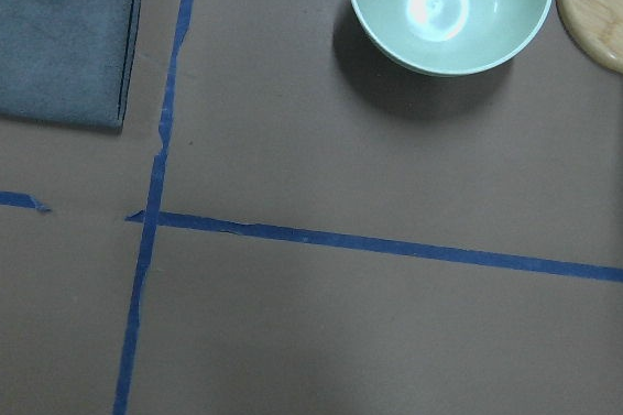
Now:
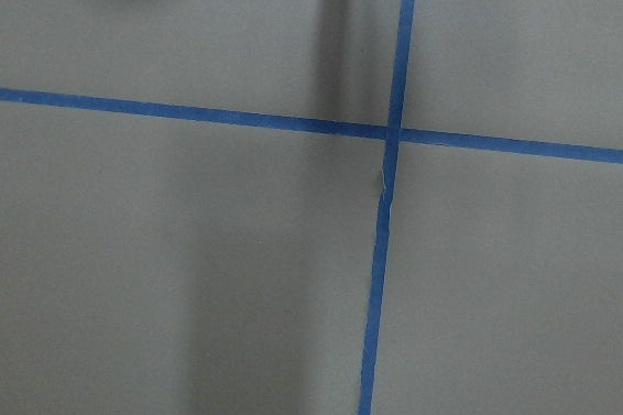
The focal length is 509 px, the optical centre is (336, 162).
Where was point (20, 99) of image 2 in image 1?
[304, 240]
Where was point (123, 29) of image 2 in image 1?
[415, 167]
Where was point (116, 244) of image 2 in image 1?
[411, 399]
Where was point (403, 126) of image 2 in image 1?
out of view
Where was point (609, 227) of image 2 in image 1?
out of view
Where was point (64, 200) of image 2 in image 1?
[354, 351]
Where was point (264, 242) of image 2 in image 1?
[569, 396]
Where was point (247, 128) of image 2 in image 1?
[548, 275]
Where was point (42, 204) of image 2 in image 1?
[330, 354]
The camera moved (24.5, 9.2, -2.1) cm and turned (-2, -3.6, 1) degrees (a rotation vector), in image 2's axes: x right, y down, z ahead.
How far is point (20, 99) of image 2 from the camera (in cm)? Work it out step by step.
Same point in image 1: (304, 240)
Lens distortion: small
Corrected for the turn = (304, 240) rotated by (2, 3.6, -1) degrees = (337, 222)
Parallax in x = 337 - 20 = 317 px
Pixels from centre = 337 - 336 = 1 px
Depth = (focal length * move right - pixels from centre * move ahead) / parallax = (509 * 24.5 - 1 * (-2.1)) / 317 = (12470.5 - (-2.1)) / 317 = 12472.6 / 317 = 39.3 cm
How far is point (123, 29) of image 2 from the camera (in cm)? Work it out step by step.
Same point in image 1: (415, 167)
Lens distortion: small
Corrected for the turn = (415, 167) rotated by (2, 3.6, -1) degrees = (448, 148)
Parallax in x = 448 - 123 = 325 px
Pixels from centre = 448 - 336 = 112 px
Depth = (focal length * move right - pixels from centre * move ahead) / parallax = (509 * 24.5 - 112 * (-2.1)) / 325 = (12470.5 - (-235.2)) / 325 = 12705.7 / 325 = 39.1 cm
